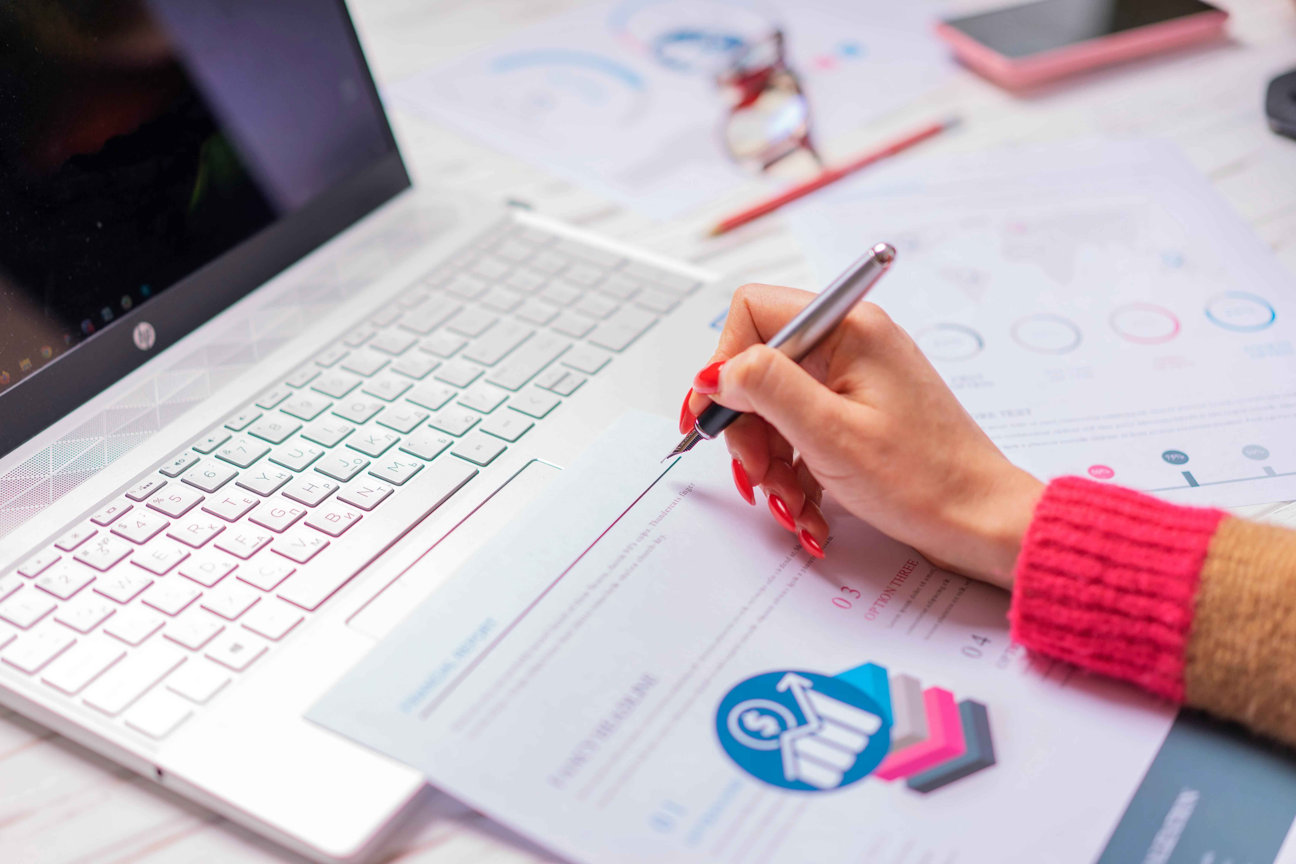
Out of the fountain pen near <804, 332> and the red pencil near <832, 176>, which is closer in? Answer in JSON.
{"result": "fountain pen"}
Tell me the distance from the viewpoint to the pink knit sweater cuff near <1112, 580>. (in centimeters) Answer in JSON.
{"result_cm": 47.6}
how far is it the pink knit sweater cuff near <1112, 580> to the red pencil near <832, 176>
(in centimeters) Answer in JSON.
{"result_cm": 36.5}
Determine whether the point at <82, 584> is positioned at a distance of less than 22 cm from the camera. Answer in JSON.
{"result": false}
